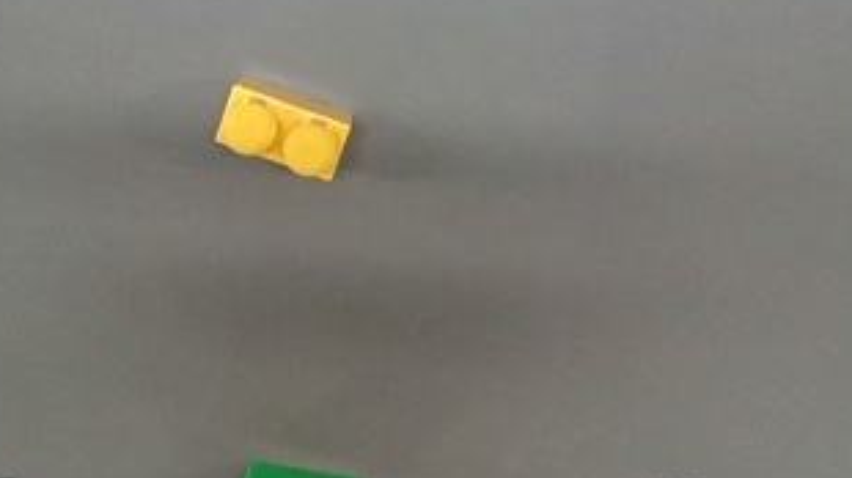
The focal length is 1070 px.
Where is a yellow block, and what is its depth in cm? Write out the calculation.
Pixel: (278, 127)
Endpoints: (224, 110), (341, 149)
Apparent size = sqrt((341 - 224)**2 + (149 - 110)**2) = 123 px
True size ~ 6.1 cm
Depth = focal length * true size / apparent size = 1070 * 6.1 / 123 = 53.1 cm
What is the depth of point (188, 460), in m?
0.601
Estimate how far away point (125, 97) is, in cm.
56.9
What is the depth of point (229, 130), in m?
0.526
